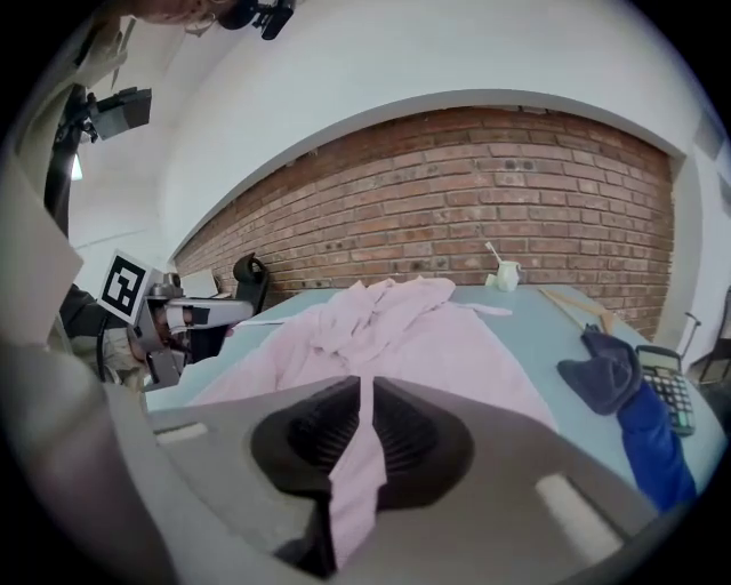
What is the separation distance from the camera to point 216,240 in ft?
3.92

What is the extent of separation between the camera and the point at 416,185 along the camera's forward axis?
0.57 meters

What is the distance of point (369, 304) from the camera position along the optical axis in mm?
519

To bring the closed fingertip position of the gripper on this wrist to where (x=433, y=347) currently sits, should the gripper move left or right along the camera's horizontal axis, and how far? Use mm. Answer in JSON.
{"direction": "right", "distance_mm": 119}

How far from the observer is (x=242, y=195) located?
3.002 ft

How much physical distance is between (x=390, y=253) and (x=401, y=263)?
0.06 metres

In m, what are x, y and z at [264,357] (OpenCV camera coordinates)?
(-0.231, 0.147, 0.335)

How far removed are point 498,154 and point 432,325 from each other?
2.114ft

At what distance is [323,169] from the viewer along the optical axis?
67.6 cm

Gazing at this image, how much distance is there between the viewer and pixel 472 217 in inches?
21.10

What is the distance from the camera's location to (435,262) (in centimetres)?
63.6

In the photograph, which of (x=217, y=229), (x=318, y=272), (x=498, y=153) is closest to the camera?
(x=498, y=153)

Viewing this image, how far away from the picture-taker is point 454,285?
0.53m

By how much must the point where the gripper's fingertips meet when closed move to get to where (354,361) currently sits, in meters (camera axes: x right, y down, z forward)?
(-0.018, 0.073, 0.188)

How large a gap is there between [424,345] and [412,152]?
666 mm

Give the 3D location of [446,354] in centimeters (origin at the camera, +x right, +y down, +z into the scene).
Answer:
(12.8, 10.5, 26.1)

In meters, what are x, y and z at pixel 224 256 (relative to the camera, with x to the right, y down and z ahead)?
(-1.222, -0.293, 1.198)

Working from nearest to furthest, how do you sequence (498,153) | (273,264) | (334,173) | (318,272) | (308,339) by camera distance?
(308,339) → (498,153) → (334,173) → (318,272) → (273,264)

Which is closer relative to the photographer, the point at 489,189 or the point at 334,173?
the point at 489,189

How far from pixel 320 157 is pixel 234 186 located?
1.786ft

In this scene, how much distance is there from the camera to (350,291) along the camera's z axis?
589 mm

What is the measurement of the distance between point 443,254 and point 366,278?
1.127 ft

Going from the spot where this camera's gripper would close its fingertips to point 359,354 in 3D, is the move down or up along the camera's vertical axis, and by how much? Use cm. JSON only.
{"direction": "down", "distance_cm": 6.3}

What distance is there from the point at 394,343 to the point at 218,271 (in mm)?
1794

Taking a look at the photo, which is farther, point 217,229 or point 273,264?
point 217,229

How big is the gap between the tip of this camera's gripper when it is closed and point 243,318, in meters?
0.17

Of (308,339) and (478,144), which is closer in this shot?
(308,339)
